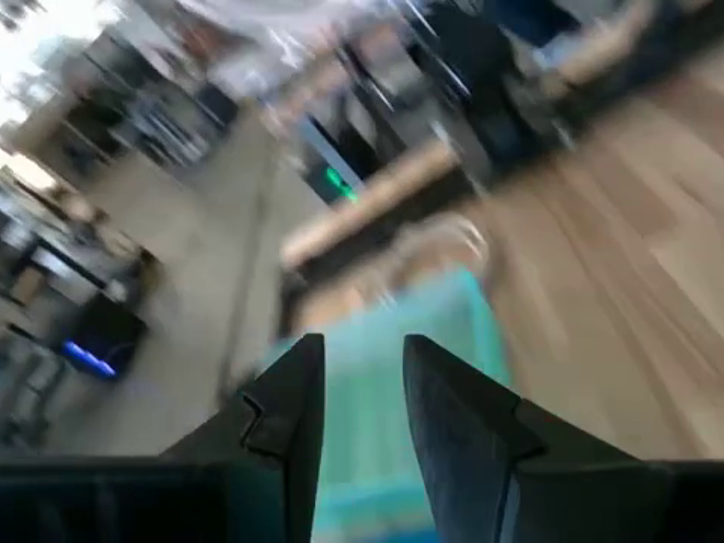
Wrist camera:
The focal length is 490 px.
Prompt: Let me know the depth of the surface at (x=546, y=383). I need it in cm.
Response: ~40.5 cm

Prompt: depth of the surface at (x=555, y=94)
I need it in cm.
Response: ~62.6 cm

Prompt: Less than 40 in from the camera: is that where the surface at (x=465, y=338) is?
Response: yep

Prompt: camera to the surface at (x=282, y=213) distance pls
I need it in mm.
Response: ~3424 mm

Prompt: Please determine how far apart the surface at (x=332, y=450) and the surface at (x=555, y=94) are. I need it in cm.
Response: ~50.5 cm

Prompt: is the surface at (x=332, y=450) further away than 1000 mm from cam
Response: nope

